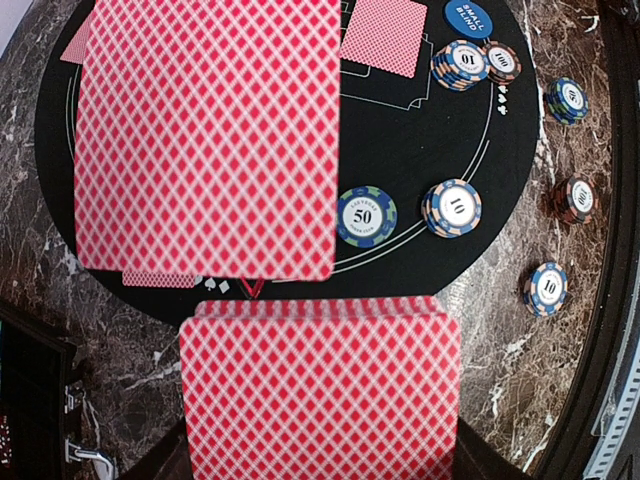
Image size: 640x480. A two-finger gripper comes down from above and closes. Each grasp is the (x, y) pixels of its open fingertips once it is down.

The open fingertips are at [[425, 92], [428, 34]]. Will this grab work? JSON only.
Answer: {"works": false, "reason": "slips"}

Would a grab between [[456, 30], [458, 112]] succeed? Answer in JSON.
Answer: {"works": true}

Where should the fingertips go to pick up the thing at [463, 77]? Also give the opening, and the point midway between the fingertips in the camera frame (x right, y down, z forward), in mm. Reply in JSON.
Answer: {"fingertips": [[426, 46], [488, 92]], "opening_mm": 65, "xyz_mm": [123, -144, 244]}

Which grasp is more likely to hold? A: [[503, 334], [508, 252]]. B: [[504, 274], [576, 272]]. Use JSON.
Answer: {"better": "B", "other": "misses"}

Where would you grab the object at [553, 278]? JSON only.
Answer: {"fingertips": [[536, 330], [547, 250]]}

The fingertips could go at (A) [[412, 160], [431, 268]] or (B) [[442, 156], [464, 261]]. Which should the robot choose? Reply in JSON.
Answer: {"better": "B", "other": "slips"}

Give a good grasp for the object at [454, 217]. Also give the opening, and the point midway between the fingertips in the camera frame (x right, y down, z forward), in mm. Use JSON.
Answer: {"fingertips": [[432, 170], [461, 248]], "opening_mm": 62, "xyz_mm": [101, -24, 239]}

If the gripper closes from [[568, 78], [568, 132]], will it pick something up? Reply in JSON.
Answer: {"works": true}

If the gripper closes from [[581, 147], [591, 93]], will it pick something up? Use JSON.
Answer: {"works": false, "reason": "slips"}

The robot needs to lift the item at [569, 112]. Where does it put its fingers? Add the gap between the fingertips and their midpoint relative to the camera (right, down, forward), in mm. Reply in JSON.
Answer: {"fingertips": [[546, 73], [582, 131]], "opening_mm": 65, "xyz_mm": [239, -131, 242]}

